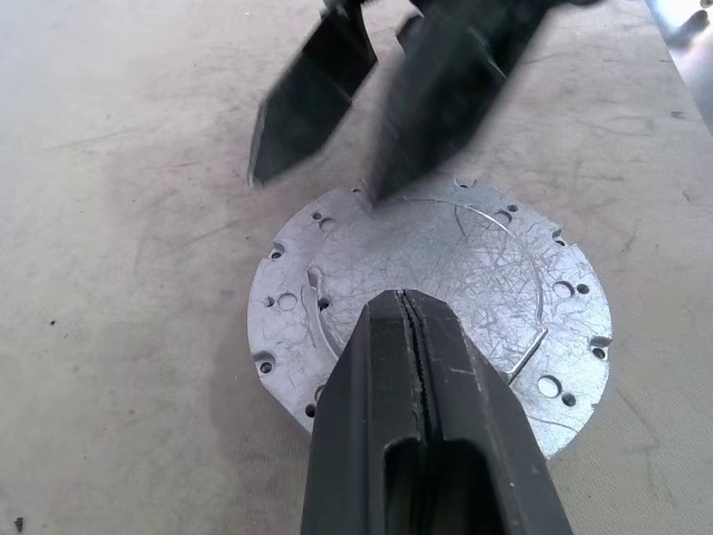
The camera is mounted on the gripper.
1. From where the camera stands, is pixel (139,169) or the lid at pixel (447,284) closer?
the lid at pixel (447,284)
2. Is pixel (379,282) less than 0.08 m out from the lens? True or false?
false
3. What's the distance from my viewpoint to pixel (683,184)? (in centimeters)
~18.6 cm
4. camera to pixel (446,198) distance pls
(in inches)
~5.6 in
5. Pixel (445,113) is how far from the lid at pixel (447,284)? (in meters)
~0.045 m
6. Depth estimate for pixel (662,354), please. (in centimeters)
~13.9 cm
